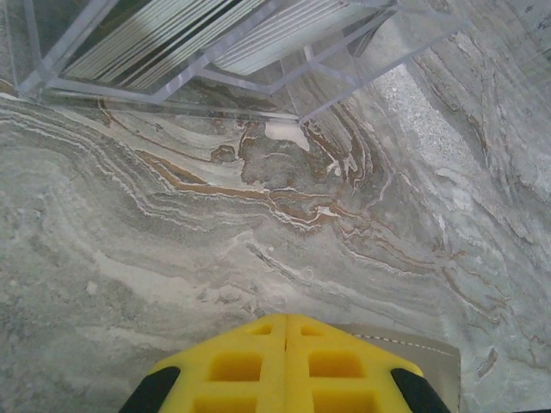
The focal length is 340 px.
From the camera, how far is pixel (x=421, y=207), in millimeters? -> About 175 millimeters from the camera.
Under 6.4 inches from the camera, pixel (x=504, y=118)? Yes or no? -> No
